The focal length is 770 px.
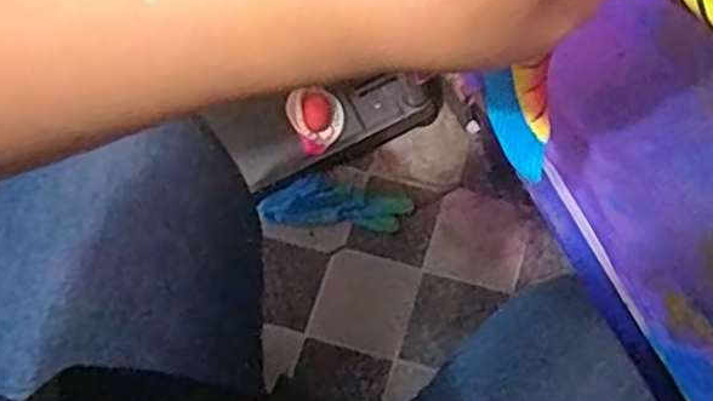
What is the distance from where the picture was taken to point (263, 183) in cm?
94.8

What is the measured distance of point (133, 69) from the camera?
0.238 metres

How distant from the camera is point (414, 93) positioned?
37.48 inches

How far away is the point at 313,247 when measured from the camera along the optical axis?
3.103 ft

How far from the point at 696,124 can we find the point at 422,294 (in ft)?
1.822

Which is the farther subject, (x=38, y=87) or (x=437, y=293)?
(x=437, y=293)

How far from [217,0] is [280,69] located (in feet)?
0.085

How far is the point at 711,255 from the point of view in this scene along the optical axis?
0.366m

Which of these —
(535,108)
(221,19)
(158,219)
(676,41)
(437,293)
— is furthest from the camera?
(437,293)

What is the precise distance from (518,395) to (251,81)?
255mm

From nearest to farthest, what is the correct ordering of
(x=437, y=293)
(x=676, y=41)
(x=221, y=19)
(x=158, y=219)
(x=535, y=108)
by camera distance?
(x=221, y=19) → (x=535, y=108) → (x=676, y=41) → (x=158, y=219) → (x=437, y=293)

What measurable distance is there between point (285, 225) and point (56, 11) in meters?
0.722

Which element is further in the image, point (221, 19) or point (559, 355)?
point (559, 355)

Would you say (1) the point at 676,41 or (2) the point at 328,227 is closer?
(1) the point at 676,41

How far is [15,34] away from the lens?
23.3cm

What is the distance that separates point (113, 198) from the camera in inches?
20.66

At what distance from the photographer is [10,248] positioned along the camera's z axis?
52.4cm

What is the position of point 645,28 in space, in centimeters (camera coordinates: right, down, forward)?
(16.2, -9.7, 41.4)

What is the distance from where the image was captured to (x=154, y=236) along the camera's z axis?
0.513 meters

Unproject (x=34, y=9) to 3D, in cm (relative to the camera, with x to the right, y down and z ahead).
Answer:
(-8.6, -5.3, 23.4)

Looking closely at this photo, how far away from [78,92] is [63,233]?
0.297 metres

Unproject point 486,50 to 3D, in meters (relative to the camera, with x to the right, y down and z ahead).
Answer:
(0.041, -0.047, 0.237)

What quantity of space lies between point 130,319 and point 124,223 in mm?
60
